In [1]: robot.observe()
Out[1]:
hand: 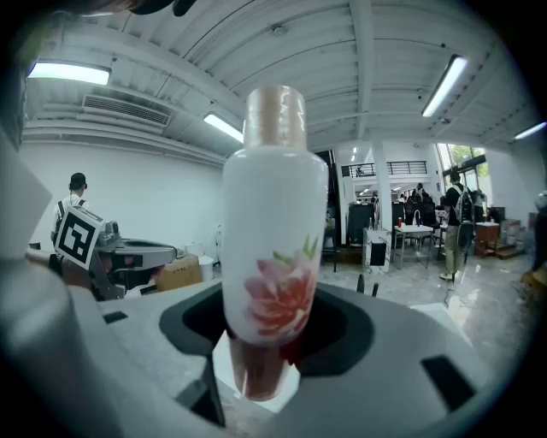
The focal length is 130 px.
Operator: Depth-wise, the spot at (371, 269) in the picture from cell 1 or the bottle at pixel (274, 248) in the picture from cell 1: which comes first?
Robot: The bottle at pixel (274, 248) in the picture from cell 1.
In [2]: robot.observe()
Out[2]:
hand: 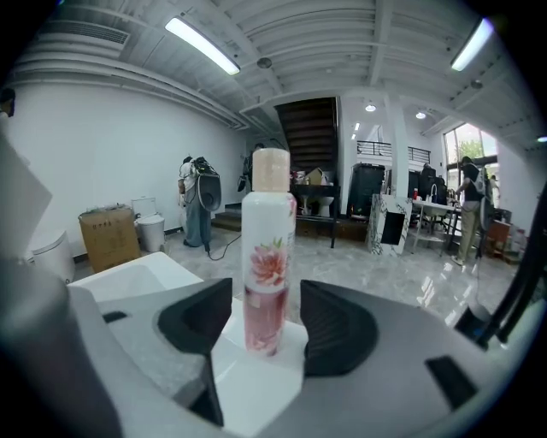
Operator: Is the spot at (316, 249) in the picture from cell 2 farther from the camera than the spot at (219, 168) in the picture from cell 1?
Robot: No.
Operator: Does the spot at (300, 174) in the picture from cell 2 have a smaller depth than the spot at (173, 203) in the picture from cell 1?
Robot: No.
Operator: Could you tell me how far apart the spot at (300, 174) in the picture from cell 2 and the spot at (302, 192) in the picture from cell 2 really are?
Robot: 1.16 metres.
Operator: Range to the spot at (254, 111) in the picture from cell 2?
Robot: 2.38 metres.
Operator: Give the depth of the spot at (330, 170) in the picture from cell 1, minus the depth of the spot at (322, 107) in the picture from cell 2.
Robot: 1.27 metres.
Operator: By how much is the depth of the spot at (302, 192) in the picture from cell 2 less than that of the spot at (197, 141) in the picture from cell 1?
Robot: 0.56 metres.
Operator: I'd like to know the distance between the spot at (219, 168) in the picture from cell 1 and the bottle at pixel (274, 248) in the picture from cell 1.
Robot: 3.54 metres.
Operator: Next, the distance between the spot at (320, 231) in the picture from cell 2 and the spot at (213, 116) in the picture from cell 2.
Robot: 3.20 metres.
